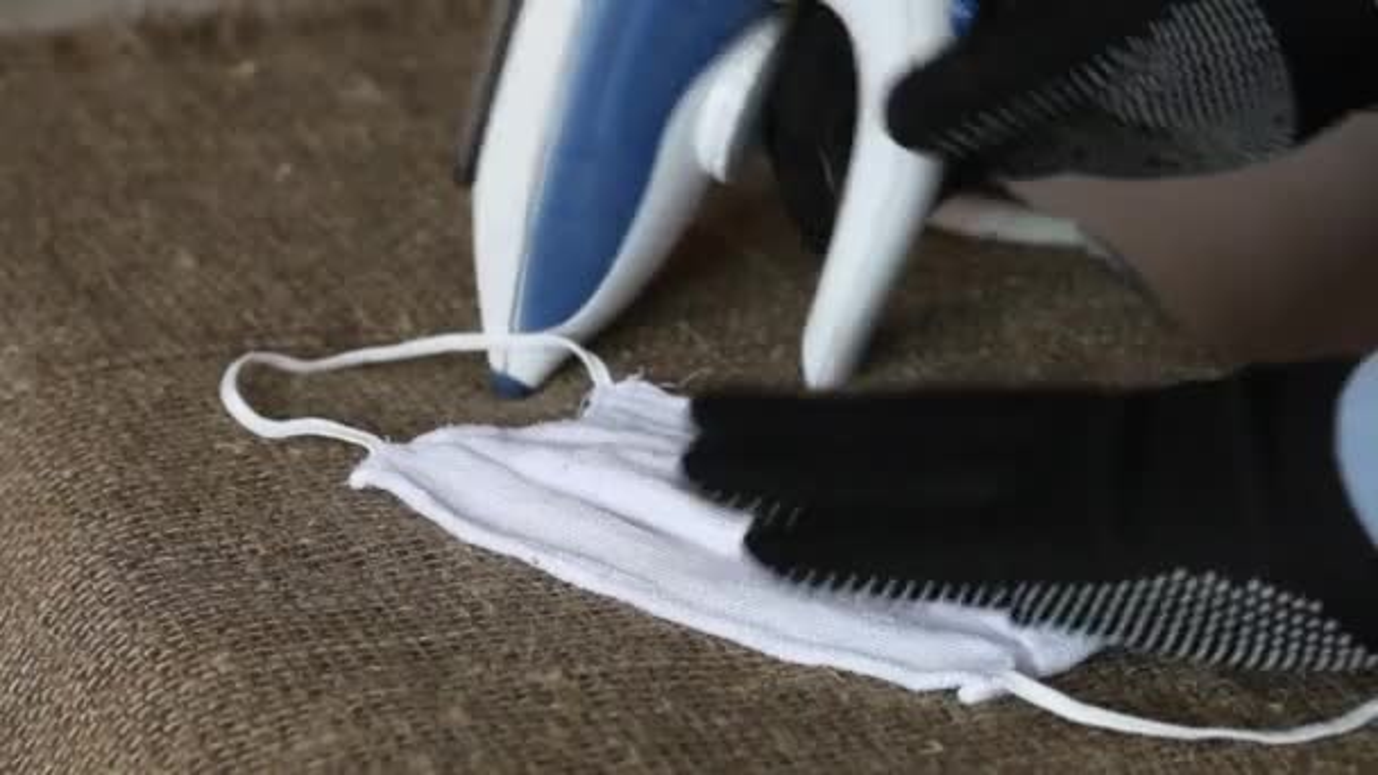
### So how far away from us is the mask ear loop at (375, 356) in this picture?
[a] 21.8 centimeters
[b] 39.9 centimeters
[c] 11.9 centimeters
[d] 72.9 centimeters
d

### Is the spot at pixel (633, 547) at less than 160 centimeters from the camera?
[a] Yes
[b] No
a

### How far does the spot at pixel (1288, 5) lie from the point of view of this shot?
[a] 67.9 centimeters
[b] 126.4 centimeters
a

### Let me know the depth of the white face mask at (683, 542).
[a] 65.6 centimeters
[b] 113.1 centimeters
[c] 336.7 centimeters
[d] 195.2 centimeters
a

